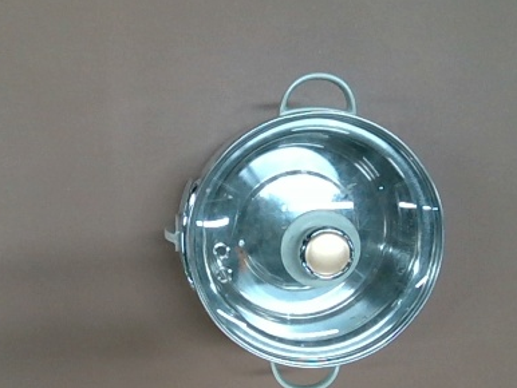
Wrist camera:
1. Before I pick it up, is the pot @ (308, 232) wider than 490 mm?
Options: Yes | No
No
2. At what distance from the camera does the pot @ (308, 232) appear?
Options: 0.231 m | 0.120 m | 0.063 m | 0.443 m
0.443 m
